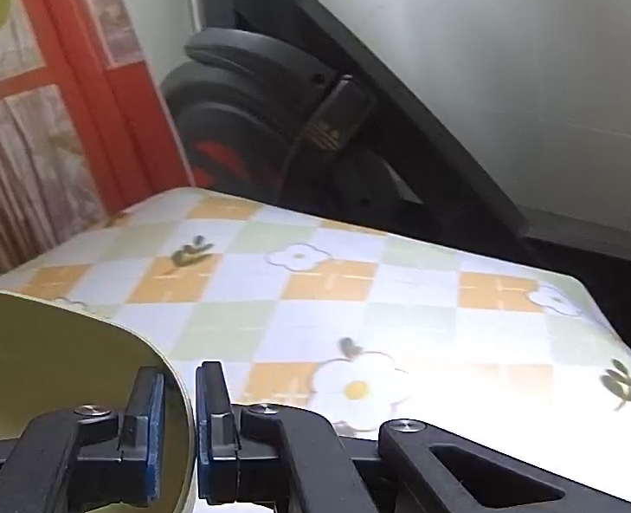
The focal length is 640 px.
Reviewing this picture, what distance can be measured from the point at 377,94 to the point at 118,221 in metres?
0.28

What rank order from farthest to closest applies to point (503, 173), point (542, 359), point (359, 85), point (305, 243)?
point (503, 173), point (359, 85), point (305, 243), point (542, 359)

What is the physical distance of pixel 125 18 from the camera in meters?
0.65

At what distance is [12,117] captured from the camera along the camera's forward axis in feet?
1.95

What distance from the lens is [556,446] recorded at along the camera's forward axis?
27.5 cm

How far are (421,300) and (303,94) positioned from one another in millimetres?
350

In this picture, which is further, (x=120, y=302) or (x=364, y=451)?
(x=120, y=302)

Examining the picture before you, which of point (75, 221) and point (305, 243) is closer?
point (305, 243)

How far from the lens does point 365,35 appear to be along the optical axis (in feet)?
3.08

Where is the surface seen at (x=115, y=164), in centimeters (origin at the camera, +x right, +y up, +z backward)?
(-21.6, 10.0, -67.6)

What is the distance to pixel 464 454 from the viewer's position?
3.47 inches

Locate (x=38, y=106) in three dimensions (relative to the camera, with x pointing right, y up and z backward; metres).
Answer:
(-0.279, 0.154, -0.607)

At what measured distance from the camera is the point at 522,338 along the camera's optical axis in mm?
350

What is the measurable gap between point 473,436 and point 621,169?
620 mm

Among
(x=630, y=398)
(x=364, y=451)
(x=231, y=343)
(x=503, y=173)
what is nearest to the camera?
(x=364, y=451)

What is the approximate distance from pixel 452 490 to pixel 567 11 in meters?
0.78

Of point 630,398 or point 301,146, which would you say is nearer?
point 630,398

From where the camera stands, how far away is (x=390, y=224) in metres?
0.70

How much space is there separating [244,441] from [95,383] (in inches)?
3.47

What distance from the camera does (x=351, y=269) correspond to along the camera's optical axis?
0.43 metres

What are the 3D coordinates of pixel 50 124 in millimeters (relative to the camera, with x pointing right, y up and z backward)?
(-271, 137, -620)

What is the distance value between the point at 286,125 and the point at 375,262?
12.64 inches

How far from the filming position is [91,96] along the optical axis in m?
0.64
